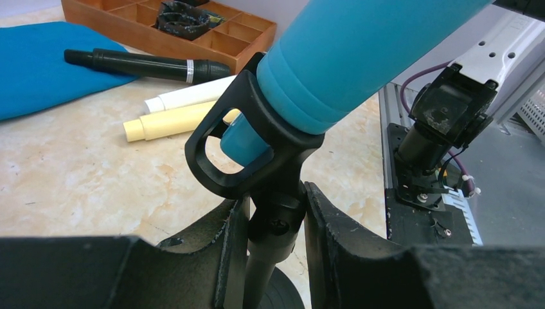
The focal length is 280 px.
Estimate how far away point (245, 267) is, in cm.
13.6
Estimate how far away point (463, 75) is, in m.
0.349
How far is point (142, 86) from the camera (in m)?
0.437
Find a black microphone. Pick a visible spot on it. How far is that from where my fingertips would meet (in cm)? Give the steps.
Where the fingertips would meet: pixel (277, 190), depth: about 14.9 cm
Black microphone: pixel (195, 72), depth: about 44.5 cm
Forward = object depth - fingertip depth = 44.5 - 14.9 = 29.6 cm
Right of the fingertips: about -13.1 cm
Down from the fingertips: about -15.1 cm
Total distance = sqrt(forward^2 + right^2 + down^2) = sqrt(29.6^2 + (-13.1)^2 + (-15.1)^2) = 35.7 cm
